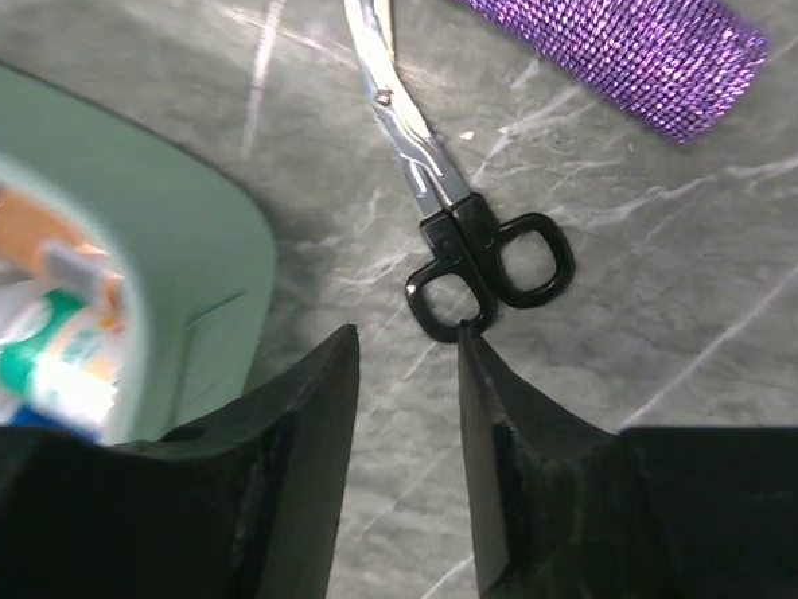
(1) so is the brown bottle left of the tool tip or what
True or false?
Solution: true
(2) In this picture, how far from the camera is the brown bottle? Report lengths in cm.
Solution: about 16.2 cm
